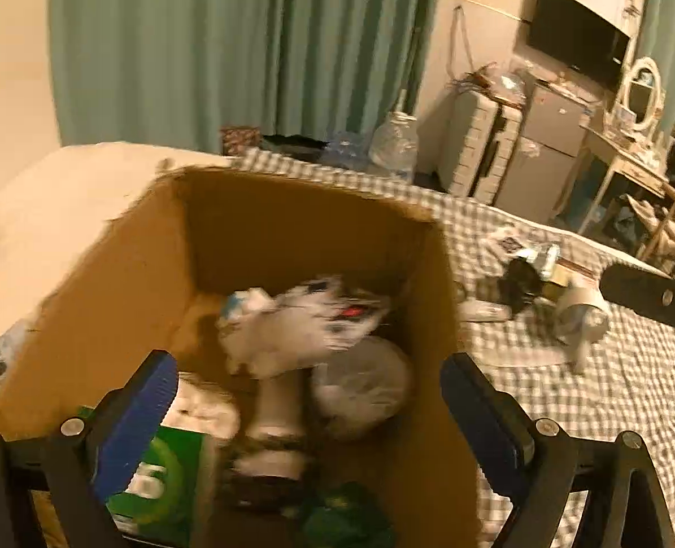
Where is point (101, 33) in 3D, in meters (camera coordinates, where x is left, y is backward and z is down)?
(0.548, -0.530, -0.572)

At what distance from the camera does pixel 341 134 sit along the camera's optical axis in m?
1.795

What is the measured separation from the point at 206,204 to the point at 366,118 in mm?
1930

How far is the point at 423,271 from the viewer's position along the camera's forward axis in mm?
257

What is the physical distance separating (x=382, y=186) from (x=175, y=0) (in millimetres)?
923

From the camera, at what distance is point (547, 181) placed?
1.637 meters

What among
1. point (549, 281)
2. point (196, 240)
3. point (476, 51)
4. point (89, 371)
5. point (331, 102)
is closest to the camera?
point (89, 371)

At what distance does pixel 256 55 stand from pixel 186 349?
1878 millimetres

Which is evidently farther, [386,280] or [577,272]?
[577,272]

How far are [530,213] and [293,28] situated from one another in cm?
174.0

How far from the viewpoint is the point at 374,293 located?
1.019ft

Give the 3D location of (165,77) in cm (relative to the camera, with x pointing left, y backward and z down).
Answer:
(53.0, -86.6, -61.9)

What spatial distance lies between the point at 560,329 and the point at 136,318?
47.1 centimetres

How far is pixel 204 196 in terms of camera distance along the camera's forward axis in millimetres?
269

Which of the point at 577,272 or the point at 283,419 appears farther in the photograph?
the point at 577,272

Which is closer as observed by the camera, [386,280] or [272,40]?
[386,280]

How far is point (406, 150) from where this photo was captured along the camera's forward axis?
1.523 m

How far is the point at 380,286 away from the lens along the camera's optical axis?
307mm

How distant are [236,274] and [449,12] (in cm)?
197.7

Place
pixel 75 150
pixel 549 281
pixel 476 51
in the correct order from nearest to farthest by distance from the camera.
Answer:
pixel 549 281 < pixel 75 150 < pixel 476 51

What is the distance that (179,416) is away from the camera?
230 mm

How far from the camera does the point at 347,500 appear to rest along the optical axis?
0.635ft

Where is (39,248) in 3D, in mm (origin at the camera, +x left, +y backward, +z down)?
(395, -336, -29)
